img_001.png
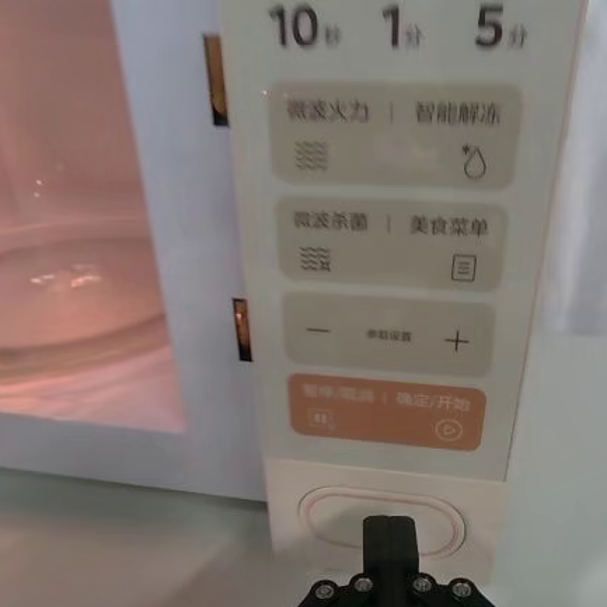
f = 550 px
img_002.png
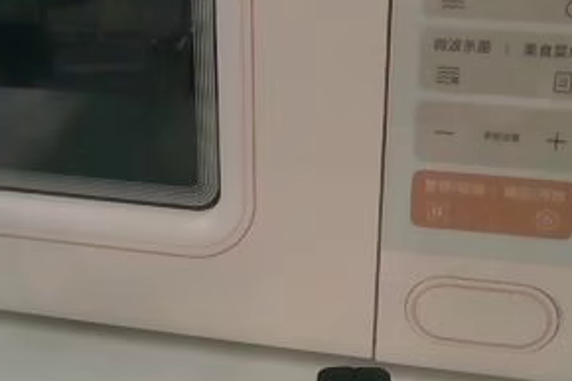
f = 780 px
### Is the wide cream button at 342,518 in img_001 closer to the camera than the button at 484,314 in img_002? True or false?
True

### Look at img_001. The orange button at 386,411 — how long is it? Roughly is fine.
About 6 cm

